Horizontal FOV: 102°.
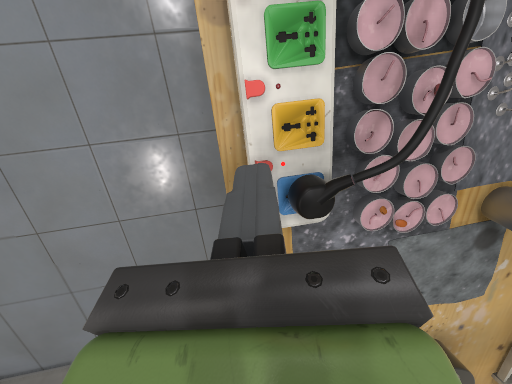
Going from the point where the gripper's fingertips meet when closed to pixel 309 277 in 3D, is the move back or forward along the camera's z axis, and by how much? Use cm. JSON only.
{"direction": "back", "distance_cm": 7.2}

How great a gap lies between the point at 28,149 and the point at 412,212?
1.236 m

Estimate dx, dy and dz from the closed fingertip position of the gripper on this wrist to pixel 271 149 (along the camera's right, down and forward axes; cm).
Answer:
(1.1, -3.1, 3.4)

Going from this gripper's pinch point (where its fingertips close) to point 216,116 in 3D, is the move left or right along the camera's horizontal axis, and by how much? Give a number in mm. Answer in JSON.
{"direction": "left", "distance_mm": 35}

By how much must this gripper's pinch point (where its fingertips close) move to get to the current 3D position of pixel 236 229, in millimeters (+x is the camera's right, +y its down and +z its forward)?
(-9, 18, -47)

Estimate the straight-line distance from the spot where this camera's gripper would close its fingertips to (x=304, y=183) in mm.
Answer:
49

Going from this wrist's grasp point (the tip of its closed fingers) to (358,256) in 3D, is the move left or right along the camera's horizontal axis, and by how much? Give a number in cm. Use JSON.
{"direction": "right", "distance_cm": 2.9}

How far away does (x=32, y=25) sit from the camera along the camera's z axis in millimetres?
692

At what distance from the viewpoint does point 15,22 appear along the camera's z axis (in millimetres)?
684

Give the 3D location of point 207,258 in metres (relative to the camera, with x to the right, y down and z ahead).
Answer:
(-0.261, 0.358, 1.110)

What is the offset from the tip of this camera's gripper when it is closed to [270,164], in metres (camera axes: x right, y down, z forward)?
(0.011, -0.019, 0.035)

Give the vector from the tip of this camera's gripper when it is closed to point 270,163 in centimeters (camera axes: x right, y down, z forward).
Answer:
(1.1, -2.0, 3.5)

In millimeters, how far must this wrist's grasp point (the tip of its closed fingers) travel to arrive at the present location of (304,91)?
83

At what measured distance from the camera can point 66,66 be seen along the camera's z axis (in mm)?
743

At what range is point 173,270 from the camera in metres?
0.069

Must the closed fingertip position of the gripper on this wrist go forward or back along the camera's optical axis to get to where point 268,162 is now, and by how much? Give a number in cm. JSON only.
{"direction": "forward", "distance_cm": 3.4}

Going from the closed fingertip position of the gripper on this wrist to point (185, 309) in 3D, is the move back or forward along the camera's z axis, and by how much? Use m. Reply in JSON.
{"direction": "back", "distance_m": 0.072}

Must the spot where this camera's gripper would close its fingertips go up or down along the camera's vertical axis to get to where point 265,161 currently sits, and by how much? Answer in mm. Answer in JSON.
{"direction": "up", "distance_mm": 22}
